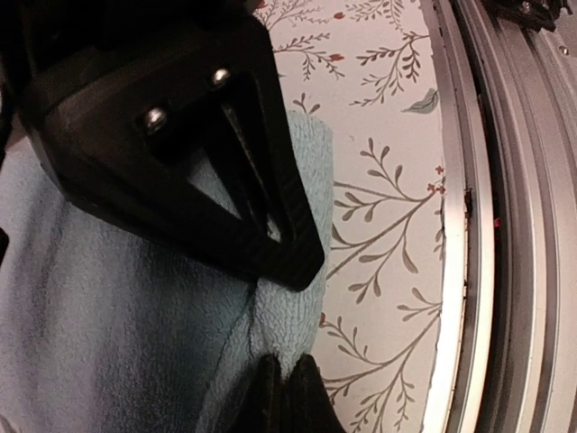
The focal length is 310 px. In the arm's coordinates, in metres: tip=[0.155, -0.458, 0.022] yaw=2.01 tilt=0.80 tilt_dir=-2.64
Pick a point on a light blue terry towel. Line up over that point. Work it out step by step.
Light blue terry towel: at (127, 336)
Spot straight below the gripper: (286, 367)
Error right in the picture ≈ -0.065 m
Error up in the picture ≈ 0.005 m
Picture right, in the arm's axes = (cos(yaw), sin(yaw)) = (cos(2.01), sin(2.01)) = (-0.425, 0.905)
Picture up, in the arm's axes = (-sin(yaw), cos(yaw)) = (-0.905, -0.425)
Move = error right × picture right + error up × picture up = -0.065 × (-0.425, 0.905) + 0.005 × (-0.905, -0.425) = (0.023, -0.061) m
Target = tip + move = (0.155, -0.458) + (0.023, -0.061) = (0.178, -0.519) m
Distance to move = √(0.023² + (-0.061)²) = 0.065 m
Lined up already (within 0.02 m)? 0.065 ≥ 0.02, so no
